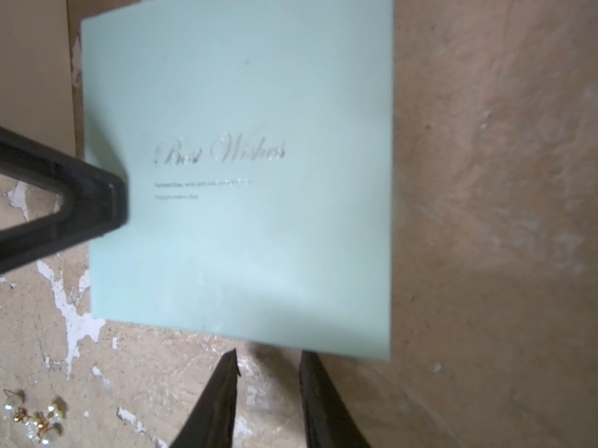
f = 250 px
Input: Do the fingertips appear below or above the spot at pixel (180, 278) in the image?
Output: below
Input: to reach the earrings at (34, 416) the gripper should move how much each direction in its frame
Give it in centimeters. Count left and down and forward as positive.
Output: [13.9, 7.5, 2.2]
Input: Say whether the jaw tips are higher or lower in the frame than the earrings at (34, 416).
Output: higher
